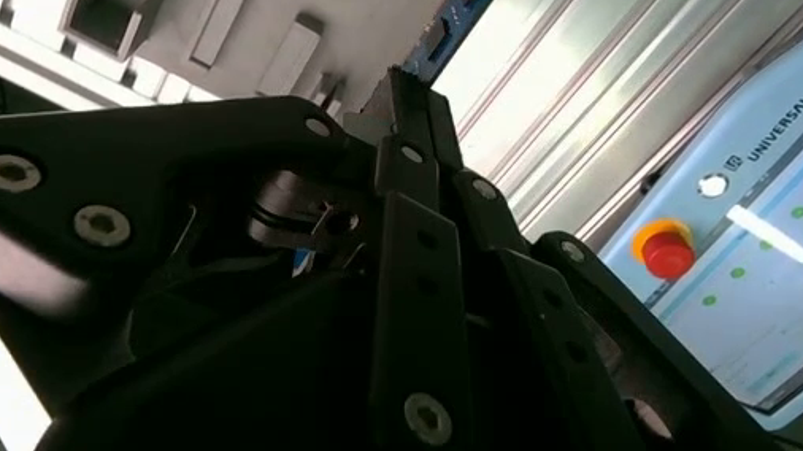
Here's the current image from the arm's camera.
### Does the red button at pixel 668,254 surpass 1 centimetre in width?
Yes.

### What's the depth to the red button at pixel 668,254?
0.38 metres.

